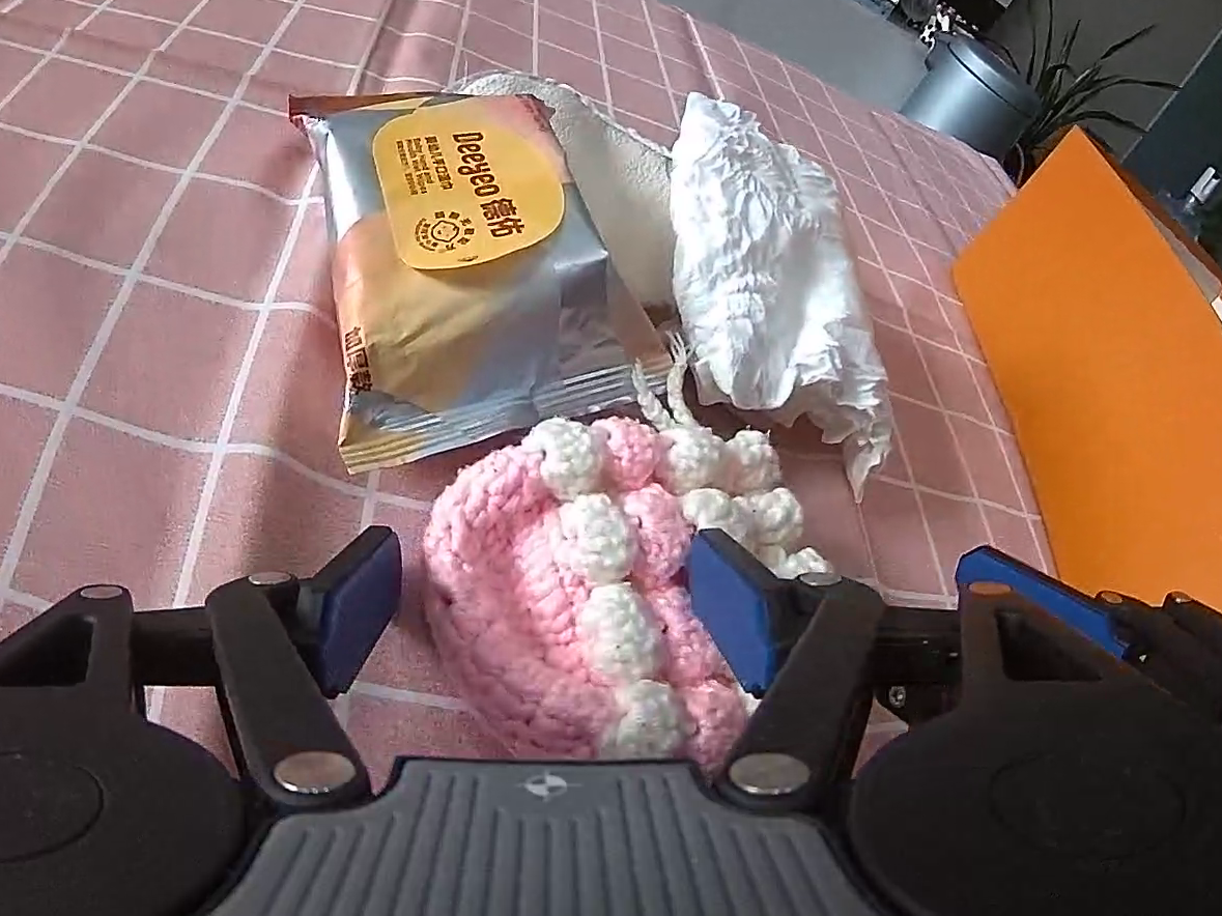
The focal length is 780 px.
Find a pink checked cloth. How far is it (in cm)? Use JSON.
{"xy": [25, 347], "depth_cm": 15.9}
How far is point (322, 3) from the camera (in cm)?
31.7
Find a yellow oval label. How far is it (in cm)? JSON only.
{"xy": [469, 193], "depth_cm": 20.2}
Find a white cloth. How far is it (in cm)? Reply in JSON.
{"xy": [768, 301], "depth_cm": 21.2}
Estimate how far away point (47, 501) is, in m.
0.140
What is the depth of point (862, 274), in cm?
35.1
